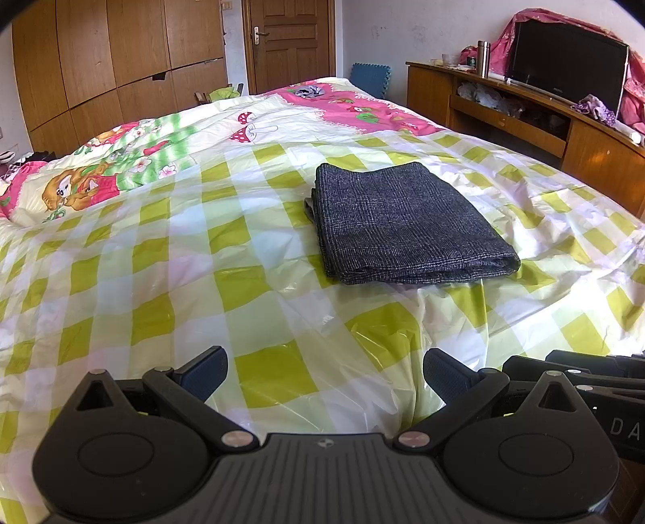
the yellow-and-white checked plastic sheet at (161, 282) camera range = 12.1 inches
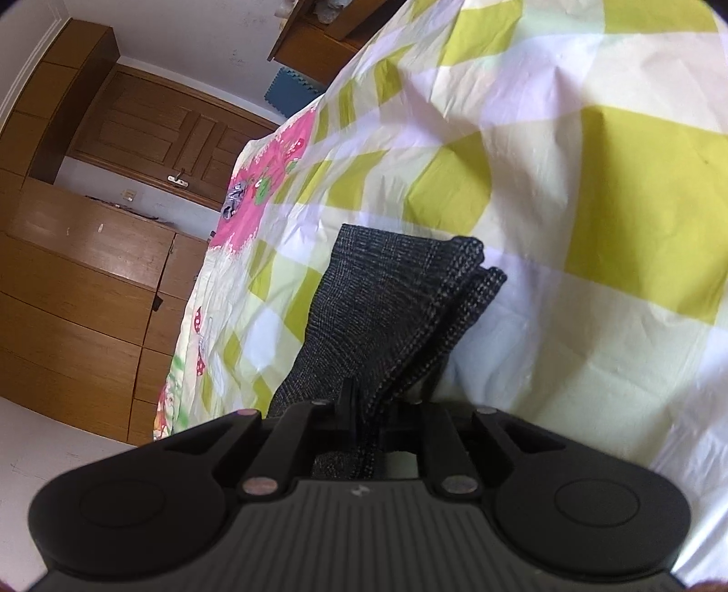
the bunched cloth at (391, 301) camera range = 4.9 inches
